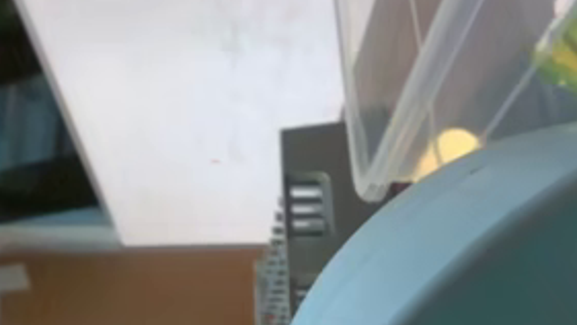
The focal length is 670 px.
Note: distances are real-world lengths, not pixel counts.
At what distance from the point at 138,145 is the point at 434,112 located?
774 millimetres

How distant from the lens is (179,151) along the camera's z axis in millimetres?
950

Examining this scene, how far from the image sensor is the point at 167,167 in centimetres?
99.5

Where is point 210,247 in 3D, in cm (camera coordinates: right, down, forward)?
(-15.5, 17.0, 130.5)

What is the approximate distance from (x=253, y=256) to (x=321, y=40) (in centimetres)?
64.6

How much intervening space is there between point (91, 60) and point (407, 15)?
0.535 meters

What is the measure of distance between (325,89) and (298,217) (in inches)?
10.69

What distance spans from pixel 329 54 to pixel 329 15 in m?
0.069

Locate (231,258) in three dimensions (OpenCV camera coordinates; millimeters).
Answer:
(-114, 189, 1299)

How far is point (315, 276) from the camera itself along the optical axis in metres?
0.575

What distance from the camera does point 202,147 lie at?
94.7 centimetres

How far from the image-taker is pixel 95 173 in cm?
100.5

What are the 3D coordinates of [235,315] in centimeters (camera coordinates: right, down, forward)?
(-10.3, 29.4, 125.4)

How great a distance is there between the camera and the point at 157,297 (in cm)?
127.0

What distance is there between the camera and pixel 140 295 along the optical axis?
4.175 ft

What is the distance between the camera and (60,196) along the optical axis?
1289mm

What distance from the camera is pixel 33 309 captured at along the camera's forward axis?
1.261m
